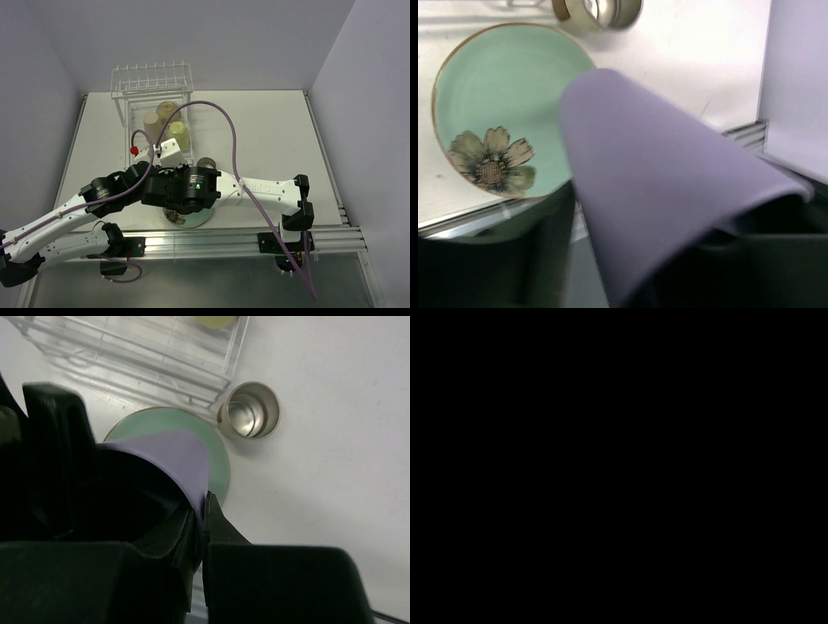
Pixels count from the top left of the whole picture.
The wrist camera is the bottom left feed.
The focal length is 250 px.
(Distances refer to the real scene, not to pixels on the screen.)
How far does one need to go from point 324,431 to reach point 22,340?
497 mm

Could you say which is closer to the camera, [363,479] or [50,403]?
[50,403]

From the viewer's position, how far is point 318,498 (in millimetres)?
455

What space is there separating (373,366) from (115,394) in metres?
0.467

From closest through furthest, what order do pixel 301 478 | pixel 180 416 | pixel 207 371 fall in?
1. pixel 180 416
2. pixel 207 371
3. pixel 301 478

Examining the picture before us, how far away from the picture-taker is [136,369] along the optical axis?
0.386 meters

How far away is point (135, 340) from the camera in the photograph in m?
0.384

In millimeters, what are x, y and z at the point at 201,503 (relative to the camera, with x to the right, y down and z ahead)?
(-4, 18, 129)

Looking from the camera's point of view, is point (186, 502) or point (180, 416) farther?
point (180, 416)

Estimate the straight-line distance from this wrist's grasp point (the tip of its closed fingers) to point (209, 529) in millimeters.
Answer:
58

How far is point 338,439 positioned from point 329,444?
0.064 feet

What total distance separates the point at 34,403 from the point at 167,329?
14.48 inches

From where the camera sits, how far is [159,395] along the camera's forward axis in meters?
0.394

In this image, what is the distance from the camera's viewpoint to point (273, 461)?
0.435 metres

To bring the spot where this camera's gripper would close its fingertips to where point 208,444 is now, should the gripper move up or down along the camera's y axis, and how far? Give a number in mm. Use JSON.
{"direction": "up", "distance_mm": 56}

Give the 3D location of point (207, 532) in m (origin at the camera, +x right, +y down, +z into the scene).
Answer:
(-0.001, 0.022, 0.089)

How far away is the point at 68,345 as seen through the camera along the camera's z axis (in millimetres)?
366

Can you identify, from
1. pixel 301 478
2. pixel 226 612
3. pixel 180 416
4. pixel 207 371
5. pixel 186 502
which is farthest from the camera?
pixel 301 478

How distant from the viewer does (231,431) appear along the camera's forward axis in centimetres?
35.0

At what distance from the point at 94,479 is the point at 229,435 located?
0.287 m

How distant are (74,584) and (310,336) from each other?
0.519 metres

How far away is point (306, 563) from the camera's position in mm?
32

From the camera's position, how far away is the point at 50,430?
0.274 feet

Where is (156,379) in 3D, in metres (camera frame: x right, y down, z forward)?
(-0.083, -0.139, 0.392)

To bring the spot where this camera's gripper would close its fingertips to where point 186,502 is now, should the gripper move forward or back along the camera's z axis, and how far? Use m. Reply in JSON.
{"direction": "back", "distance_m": 0.022}

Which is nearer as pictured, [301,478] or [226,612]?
[226,612]

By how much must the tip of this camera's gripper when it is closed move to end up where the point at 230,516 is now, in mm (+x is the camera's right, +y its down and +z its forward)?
(40, 62, 273)
